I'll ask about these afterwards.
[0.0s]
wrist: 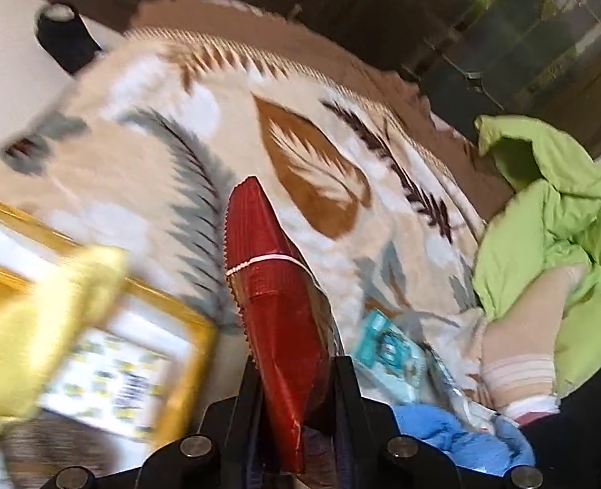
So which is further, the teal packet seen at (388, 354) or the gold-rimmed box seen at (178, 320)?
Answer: The teal packet
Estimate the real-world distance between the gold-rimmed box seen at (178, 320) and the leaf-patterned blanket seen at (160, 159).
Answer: 14.6 cm
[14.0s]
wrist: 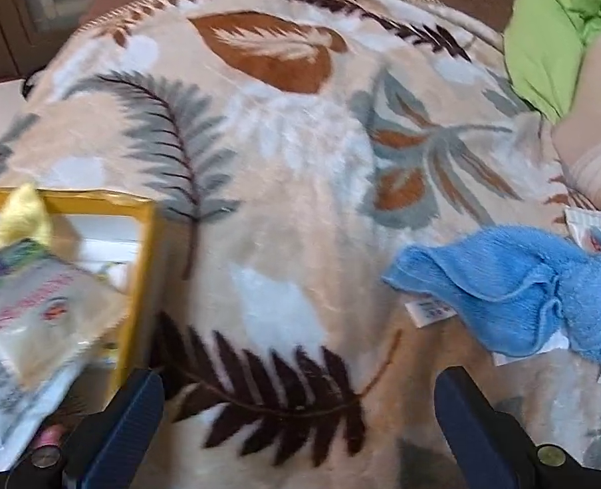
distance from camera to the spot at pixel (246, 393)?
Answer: 19.2 cm
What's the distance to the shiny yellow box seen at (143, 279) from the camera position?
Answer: 17.2 cm
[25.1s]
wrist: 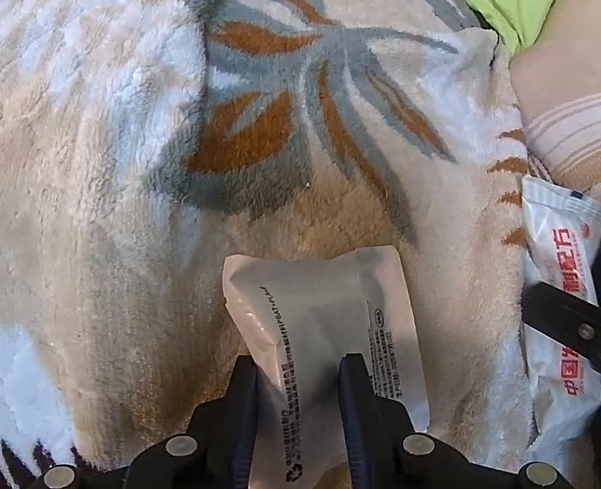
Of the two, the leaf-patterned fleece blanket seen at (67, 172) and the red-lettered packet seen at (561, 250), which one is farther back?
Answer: The red-lettered packet
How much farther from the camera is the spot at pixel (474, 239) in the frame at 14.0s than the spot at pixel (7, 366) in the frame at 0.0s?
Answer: 6.5 cm
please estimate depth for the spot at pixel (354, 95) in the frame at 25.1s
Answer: 16.5 cm
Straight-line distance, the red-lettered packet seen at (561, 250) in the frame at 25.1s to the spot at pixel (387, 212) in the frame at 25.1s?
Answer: 8.6 cm
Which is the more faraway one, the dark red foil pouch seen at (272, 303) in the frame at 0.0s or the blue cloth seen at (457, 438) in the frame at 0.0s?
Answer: The blue cloth
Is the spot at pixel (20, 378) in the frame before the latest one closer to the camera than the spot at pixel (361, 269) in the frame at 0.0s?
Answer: Yes
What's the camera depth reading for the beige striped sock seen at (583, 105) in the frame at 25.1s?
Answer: 18.9 cm
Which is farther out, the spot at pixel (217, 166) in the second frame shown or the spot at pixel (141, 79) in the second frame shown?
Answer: The spot at pixel (141, 79) in the second frame shown
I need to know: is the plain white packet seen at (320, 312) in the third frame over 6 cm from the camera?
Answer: Yes
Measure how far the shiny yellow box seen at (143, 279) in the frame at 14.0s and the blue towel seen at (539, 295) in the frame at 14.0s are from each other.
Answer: 20.9 cm
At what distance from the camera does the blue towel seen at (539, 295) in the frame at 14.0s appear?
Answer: 20.5 cm
